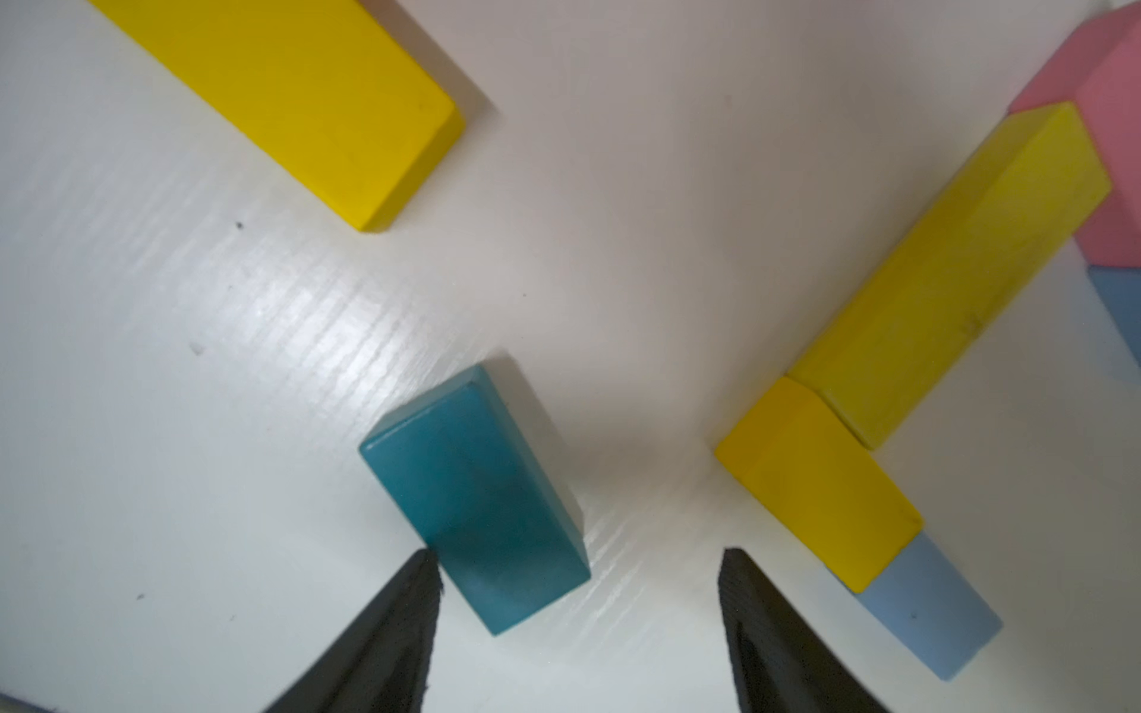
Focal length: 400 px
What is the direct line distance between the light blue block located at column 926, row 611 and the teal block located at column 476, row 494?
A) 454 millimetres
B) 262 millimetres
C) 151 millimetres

C

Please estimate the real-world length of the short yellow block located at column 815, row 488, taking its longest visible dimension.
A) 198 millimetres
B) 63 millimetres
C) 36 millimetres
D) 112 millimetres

B

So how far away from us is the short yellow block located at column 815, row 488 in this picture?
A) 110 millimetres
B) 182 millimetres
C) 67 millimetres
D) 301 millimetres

A

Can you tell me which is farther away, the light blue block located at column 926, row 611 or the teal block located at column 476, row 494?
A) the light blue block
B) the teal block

A

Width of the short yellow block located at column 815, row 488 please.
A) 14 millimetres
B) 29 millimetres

B

